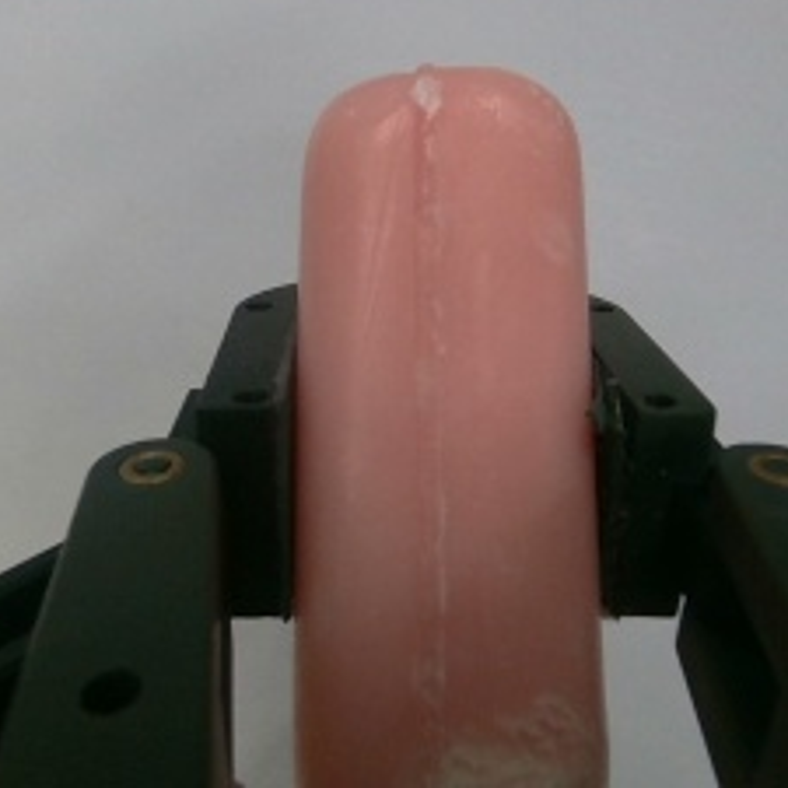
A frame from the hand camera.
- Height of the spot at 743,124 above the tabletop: 0.0 cm.
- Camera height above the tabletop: 17.4 cm.
